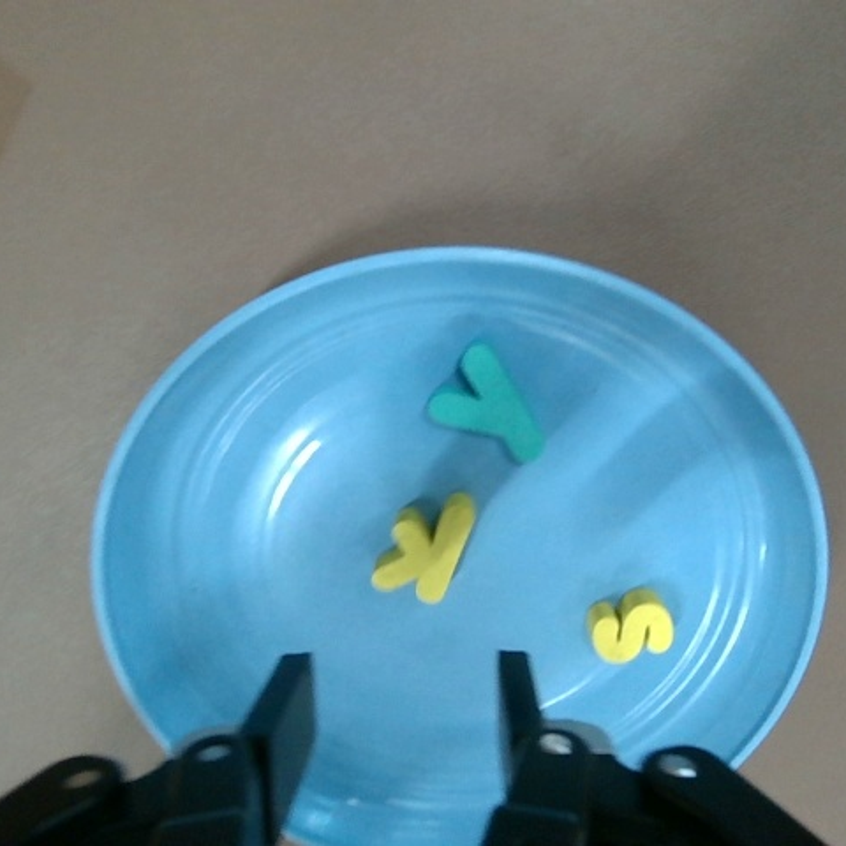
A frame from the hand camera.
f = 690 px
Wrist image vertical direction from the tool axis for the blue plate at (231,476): up
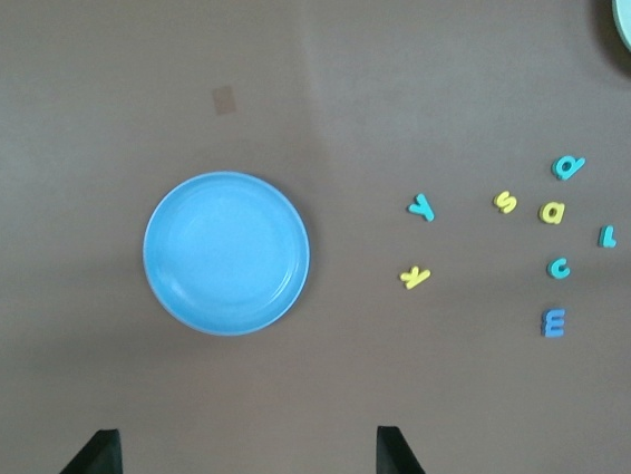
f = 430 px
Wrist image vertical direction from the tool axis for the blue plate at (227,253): up
